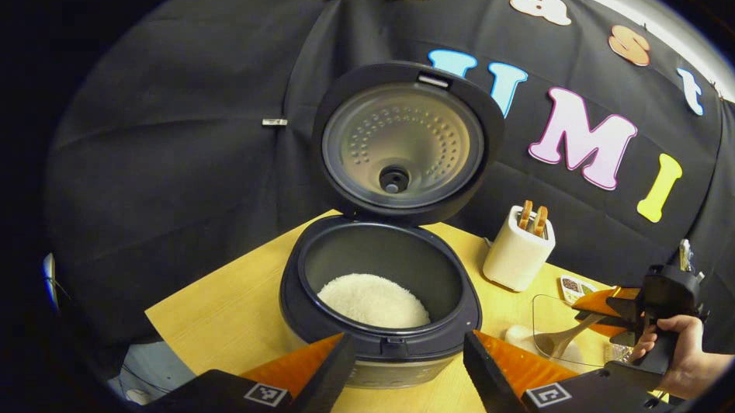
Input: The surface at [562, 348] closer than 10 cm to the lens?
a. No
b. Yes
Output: a
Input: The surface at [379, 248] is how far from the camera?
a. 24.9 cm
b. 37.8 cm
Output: b
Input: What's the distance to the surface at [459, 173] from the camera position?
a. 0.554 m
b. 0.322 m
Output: b
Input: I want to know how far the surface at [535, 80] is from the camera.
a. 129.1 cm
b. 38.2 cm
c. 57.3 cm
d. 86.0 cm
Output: c
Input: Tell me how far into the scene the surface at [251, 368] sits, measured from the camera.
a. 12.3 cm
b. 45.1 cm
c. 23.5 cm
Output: c
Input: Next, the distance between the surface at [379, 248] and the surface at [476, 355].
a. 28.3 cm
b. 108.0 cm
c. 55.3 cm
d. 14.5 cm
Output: a
